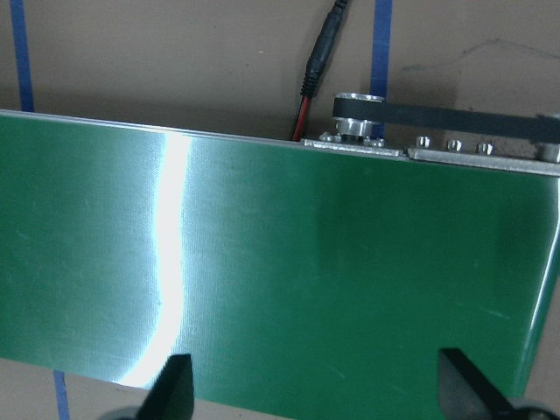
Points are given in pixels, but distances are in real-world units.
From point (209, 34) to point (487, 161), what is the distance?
0.597 ft

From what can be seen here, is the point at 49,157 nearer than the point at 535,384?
Yes

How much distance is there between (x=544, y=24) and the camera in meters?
0.228

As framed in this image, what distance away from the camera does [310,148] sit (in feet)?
0.637

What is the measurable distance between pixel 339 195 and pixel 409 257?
0.046 meters

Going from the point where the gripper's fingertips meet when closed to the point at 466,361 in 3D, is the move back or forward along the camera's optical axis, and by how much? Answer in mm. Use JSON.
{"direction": "back", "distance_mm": 27}

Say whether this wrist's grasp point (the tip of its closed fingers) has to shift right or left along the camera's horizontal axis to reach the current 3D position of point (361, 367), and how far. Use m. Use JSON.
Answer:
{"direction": "right", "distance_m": 0.029}

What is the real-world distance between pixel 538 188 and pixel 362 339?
110 millimetres

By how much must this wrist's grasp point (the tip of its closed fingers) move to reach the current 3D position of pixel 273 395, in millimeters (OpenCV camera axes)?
(-17, 44, 63)

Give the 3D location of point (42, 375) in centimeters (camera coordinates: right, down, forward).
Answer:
(-20.5, 14.2, 33.9)

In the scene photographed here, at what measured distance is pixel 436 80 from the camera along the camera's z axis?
0.243 m

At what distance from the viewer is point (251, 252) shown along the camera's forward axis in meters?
0.210

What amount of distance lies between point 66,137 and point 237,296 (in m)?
0.123

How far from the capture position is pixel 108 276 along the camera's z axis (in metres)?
0.225

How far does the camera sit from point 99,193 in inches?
8.51

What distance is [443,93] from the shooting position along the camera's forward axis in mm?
244

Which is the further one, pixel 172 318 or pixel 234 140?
pixel 172 318

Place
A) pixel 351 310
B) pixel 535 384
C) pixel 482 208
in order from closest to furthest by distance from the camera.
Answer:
pixel 482 208 < pixel 351 310 < pixel 535 384

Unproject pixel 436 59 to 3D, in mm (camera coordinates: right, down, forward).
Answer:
(90, -88, 240)

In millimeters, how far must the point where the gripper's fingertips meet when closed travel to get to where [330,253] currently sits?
58

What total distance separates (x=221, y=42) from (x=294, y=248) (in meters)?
0.143

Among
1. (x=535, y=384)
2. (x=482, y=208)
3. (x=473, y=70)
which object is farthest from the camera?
(x=535, y=384)

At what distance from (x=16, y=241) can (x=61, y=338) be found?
2.44 inches

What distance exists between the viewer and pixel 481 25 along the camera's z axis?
23.3 centimetres

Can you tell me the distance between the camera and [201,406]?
1.059 ft

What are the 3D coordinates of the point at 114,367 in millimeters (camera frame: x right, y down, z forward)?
(-100, 94, 236)
